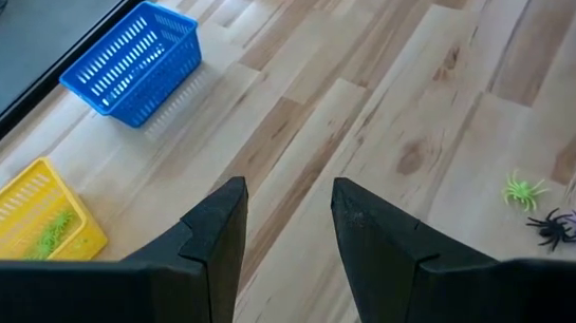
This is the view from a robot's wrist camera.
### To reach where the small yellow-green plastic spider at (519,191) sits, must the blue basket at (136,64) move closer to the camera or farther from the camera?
closer

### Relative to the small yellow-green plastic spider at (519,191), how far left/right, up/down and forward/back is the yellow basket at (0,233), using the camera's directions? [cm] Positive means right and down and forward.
-48.6, 5.7, 7.9

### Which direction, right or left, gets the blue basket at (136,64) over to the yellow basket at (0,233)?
left

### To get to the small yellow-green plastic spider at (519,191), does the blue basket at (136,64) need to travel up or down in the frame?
down

